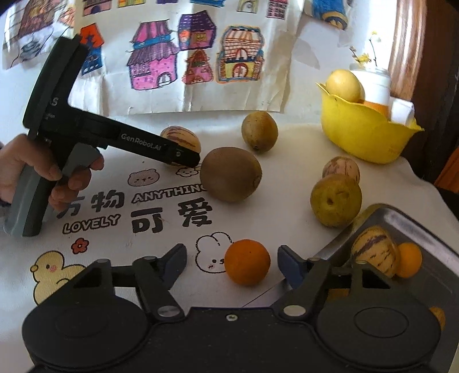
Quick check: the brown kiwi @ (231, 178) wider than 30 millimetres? yes
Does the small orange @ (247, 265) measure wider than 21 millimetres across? yes
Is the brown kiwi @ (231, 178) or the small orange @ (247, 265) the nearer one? the small orange
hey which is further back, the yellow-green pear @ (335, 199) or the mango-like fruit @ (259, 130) the mango-like fruit
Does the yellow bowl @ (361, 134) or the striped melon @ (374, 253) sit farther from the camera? the yellow bowl
